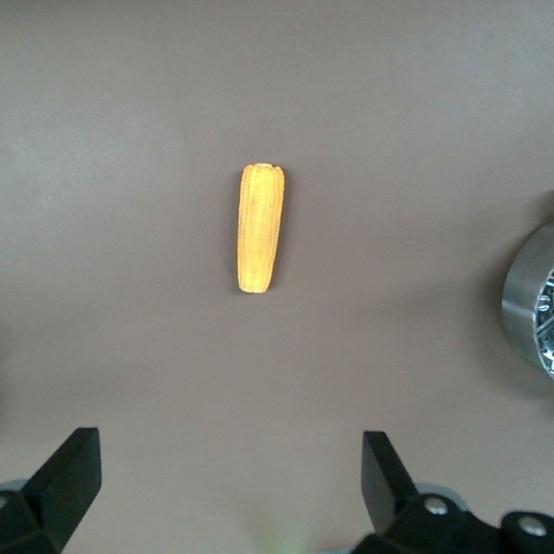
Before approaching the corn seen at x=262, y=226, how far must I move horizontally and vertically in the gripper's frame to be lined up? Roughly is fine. right 12 mm and up 78 mm
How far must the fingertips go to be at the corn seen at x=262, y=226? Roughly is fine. 378 mm
